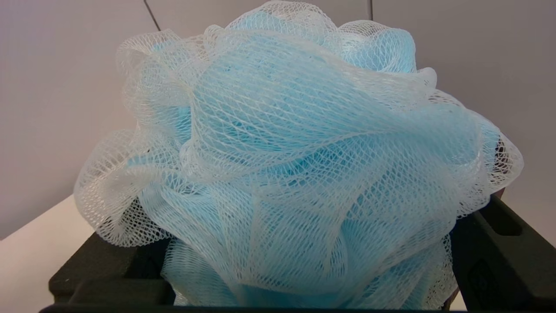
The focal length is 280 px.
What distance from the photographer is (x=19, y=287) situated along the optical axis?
0.338m

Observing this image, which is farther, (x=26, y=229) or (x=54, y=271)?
(x=26, y=229)

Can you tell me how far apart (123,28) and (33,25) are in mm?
111

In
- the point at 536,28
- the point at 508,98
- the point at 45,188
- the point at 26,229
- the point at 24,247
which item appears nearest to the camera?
the point at 536,28

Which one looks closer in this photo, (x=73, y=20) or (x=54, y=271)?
(x=54, y=271)

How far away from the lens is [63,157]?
18.36 inches

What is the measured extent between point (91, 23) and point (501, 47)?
1.659 feet

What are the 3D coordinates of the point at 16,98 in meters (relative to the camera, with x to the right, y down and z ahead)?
(-0.376, -0.086, 0.398)

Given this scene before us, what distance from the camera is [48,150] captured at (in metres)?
0.449

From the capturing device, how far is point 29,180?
446 millimetres

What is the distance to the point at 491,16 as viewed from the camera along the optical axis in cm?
16.9

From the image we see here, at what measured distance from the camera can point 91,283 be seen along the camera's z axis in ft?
0.191

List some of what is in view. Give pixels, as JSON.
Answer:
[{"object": "puff", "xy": [287, 165]}]

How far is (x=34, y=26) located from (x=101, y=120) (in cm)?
15.5

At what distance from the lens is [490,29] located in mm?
174

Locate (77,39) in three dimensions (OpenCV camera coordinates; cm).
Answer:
(-30.2, -17.7, 41.5)

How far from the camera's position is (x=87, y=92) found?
1.482 ft

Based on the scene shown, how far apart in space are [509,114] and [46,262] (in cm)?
51.5
